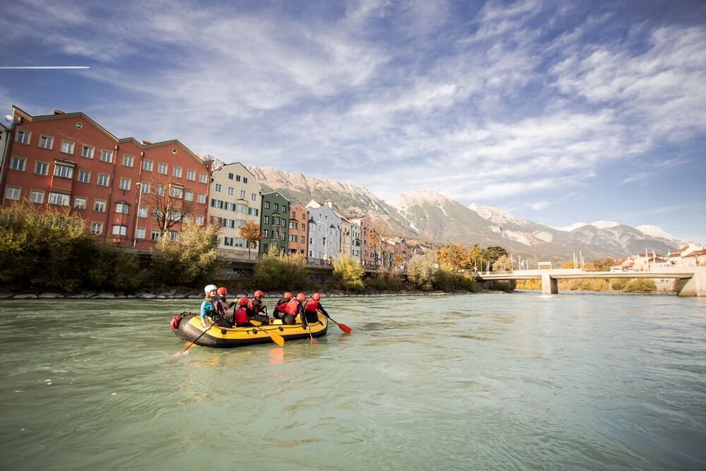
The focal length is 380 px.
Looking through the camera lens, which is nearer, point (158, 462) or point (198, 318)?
point (158, 462)

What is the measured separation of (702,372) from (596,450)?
301 inches

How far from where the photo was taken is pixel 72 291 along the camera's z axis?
27500 mm

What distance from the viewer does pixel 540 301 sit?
51.3 metres

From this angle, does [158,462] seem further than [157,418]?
No

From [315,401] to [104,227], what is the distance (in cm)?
4305

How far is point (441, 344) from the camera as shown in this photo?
14.2m

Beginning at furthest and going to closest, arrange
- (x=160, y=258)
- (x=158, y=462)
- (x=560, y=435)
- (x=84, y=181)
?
(x=84, y=181) → (x=160, y=258) → (x=560, y=435) → (x=158, y=462)

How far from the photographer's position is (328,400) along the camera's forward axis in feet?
24.9

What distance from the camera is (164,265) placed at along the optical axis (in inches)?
1324

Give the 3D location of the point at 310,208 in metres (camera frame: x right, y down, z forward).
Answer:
(-8.44, -5.39, 75.56)

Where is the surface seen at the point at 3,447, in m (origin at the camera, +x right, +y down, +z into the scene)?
(-4.70, 2.85, 5.06)

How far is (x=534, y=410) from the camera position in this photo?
285 inches

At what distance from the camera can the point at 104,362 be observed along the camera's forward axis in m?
9.85

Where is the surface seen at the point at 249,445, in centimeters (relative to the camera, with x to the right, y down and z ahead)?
(-150, 305, 546)

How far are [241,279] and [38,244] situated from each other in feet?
62.5

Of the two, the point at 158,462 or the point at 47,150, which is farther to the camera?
the point at 47,150

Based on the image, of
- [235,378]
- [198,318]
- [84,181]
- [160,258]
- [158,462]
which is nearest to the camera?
[158,462]

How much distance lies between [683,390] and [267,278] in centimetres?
3664

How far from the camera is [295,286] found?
44.9 metres

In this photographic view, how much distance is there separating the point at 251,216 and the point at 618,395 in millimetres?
55821

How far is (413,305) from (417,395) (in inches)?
1153

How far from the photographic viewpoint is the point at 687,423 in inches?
263
